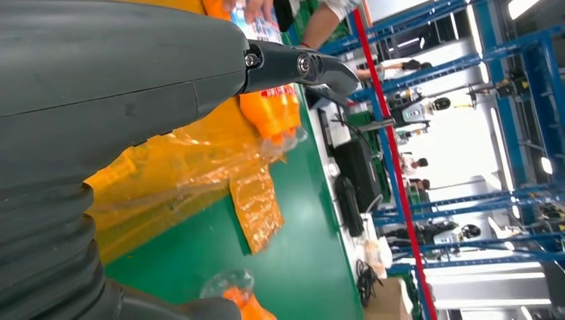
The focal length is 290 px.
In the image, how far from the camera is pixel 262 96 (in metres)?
0.451

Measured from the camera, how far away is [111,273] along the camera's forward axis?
0.244 meters

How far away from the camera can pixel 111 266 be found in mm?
245

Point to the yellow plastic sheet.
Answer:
(180,173)
